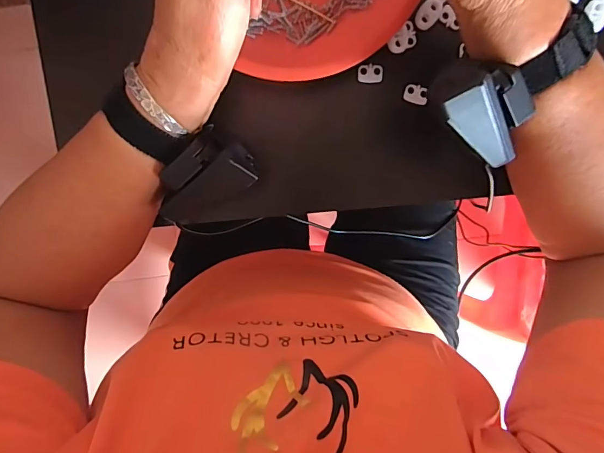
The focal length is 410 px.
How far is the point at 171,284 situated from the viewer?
53.7 cm

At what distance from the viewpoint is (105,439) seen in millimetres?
206

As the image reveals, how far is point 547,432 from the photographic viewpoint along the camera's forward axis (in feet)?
0.69

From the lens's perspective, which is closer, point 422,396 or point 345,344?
point 422,396

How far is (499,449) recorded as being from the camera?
208mm

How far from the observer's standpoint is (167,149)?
25.5cm

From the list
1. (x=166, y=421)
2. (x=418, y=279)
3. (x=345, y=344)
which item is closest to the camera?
(x=166, y=421)

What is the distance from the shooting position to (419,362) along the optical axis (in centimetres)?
27.1

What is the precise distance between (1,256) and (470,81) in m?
0.31

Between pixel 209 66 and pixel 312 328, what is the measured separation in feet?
0.63

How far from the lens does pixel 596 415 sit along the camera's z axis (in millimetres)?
204

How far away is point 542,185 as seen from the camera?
278 mm

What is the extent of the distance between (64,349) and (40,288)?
5.7 cm

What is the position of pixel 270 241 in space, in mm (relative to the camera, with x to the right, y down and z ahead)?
(-47, 24, 611)

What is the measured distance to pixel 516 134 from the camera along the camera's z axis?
0.882 feet

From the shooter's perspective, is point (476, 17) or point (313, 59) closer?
point (476, 17)

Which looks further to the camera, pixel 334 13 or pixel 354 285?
pixel 354 285

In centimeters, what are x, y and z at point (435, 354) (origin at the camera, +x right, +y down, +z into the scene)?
(9.2, 8.9, 28.0)

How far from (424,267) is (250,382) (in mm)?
328

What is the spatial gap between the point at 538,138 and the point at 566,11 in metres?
0.07

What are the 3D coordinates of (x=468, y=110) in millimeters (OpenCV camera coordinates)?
(94, -65, 238)

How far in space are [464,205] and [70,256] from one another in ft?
2.47

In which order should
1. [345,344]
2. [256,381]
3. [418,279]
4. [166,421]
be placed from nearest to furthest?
[166,421] → [256,381] → [345,344] → [418,279]
